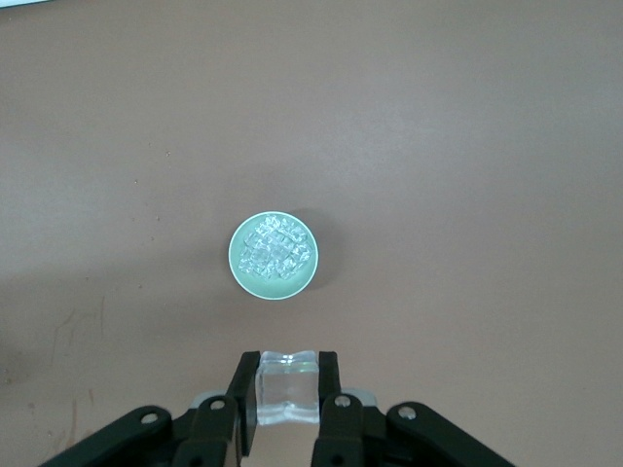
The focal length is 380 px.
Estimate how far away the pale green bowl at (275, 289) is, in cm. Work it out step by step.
True size ~ 13.4 cm
Edge pixels: (229, 255), (317, 255)
Apparent size = 317 - 229 = 88 px
Depth = focal length * true size / apparent size = 380 * 13.4 / 88 = 57.9 cm
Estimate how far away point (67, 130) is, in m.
0.595
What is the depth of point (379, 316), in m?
0.622
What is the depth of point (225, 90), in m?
0.584
